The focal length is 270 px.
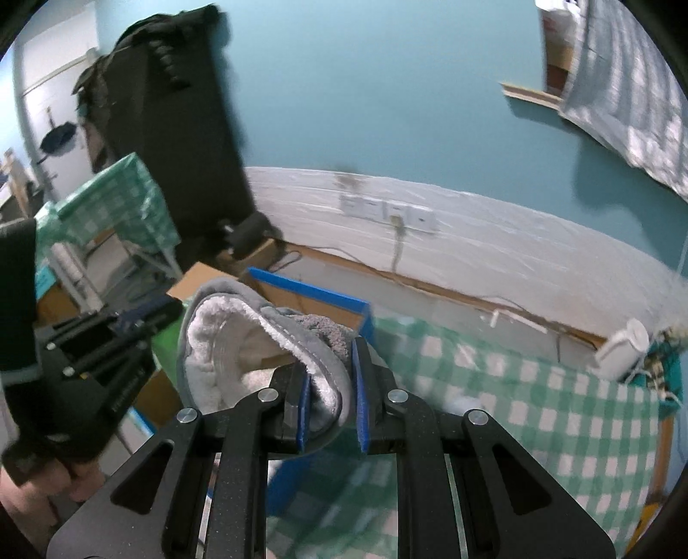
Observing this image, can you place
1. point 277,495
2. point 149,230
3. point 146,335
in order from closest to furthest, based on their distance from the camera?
point 146,335 < point 277,495 < point 149,230

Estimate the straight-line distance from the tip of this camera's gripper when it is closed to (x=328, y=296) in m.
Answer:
0.24

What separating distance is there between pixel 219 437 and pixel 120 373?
0.263ft

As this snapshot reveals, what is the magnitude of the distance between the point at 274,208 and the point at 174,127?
1.904 ft

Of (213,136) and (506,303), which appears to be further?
(213,136)

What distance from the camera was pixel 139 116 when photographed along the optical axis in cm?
59.8

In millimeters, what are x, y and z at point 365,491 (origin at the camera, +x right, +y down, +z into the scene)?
(40, 261, 246)

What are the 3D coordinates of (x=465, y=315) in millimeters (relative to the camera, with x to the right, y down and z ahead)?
(470, 133, 854)

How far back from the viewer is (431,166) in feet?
2.17

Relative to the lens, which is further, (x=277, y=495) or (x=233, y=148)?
(x=233, y=148)

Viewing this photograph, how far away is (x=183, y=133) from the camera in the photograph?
776mm

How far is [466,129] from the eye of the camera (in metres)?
0.53

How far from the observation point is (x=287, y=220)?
1165mm

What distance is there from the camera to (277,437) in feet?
0.21

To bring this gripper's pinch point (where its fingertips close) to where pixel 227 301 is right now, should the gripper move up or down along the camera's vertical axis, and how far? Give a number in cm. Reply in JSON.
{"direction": "up", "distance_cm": 2.5}

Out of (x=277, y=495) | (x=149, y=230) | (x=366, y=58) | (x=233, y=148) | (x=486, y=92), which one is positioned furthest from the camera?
(x=233, y=148)

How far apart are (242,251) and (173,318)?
960 mm

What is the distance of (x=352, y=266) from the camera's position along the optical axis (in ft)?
3.63

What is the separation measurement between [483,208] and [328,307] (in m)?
0.56

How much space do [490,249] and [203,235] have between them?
1088 mm

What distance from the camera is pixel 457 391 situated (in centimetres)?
33.2

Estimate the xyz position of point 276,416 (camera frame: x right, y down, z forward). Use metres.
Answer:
(-0.018, 0.044, 0.075)

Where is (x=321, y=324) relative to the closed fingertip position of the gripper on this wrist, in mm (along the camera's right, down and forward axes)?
(-7, -13, 6)

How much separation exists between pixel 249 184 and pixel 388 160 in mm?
698

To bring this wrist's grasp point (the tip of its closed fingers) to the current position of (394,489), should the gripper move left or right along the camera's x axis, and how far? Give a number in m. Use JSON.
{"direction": "right", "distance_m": 0.076}

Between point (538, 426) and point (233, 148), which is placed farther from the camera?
point (233, 148)

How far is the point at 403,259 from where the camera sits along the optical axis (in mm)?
947
